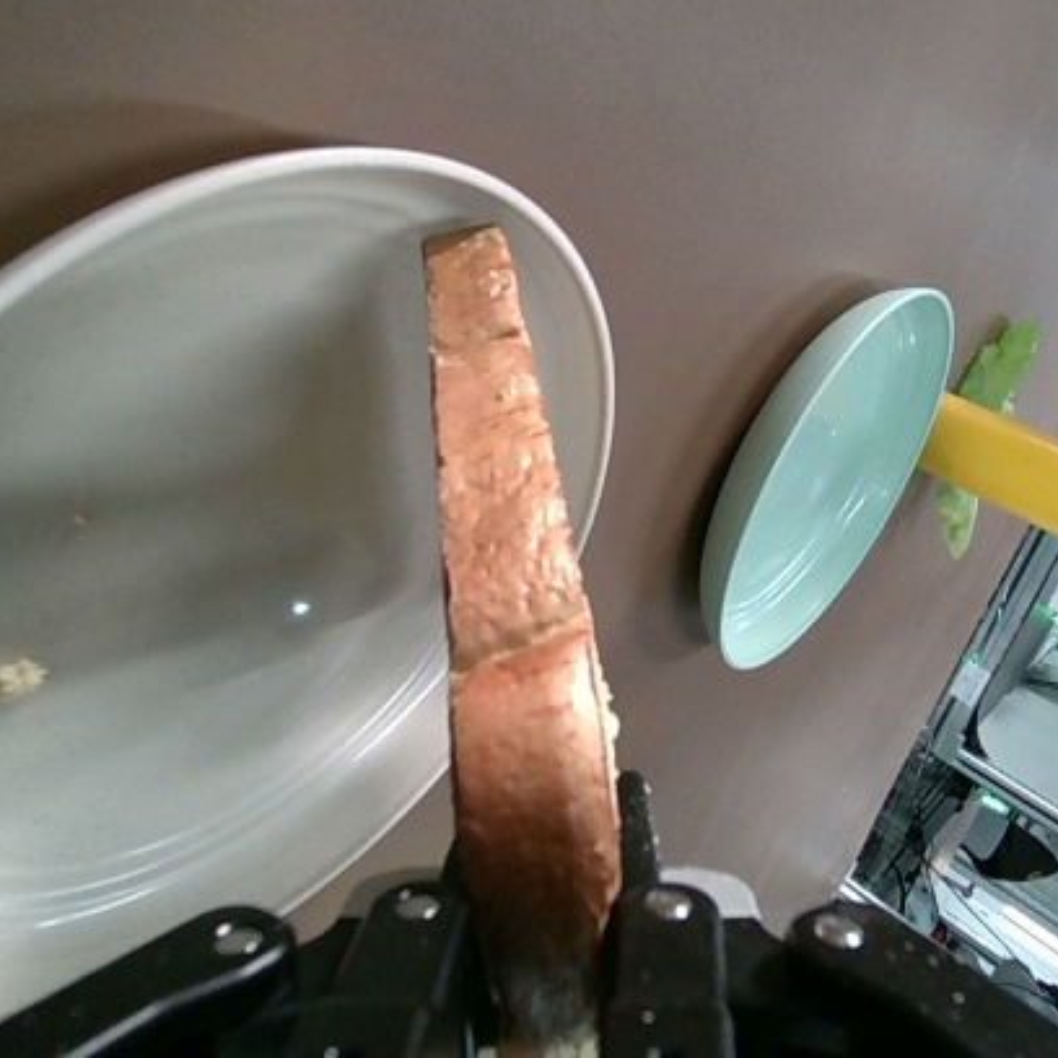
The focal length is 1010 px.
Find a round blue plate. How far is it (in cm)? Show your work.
Pixel: (831, 449)
Endpoints: (721, 653), (919, 288)
Apparent span = √((919 − 721)² + (653 − 288)²) = 415 px
True span ≈ 18.5 cm
Distance from the camera = focal length × true span ÷ apparent span = 1010 × 18.5 ÷ 415 = 45.0 cm
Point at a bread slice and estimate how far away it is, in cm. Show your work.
Pixel: (538, 818)
Endpoints: (450, 639), (592, 631)
Apparent span = √((592 − 450)² + (639 − 631)²) = 142 px
True span ≈ 1.8 cm
Distance from the camera = focal length × true span ÷ apparent span = 1010 × 1.8 ÷ 142 = 12.8 cm
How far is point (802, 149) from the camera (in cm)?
34.9
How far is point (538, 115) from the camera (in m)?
0.238
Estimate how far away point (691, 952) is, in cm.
10.7
